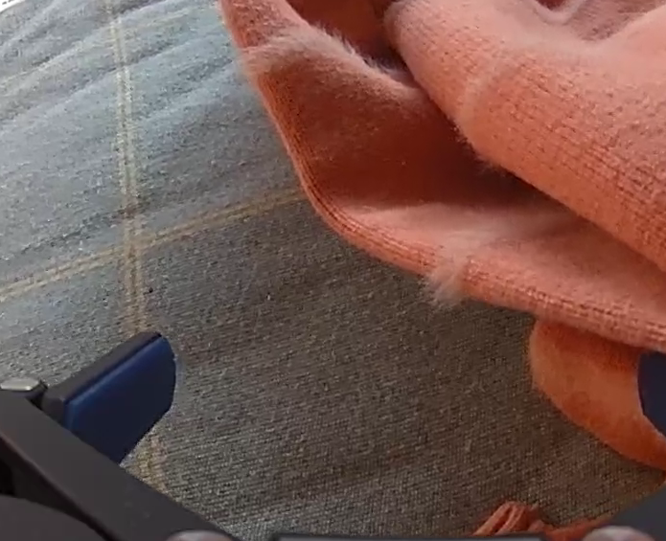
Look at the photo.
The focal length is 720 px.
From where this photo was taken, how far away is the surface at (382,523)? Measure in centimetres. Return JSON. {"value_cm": 18.8}
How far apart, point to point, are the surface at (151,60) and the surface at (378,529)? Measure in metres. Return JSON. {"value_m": 0.245}
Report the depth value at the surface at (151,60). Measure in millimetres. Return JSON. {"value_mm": 331}
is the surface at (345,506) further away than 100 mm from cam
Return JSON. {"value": true}
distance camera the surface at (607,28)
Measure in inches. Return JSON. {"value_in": 9.8}
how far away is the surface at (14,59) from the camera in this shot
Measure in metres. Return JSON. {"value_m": 0.365}
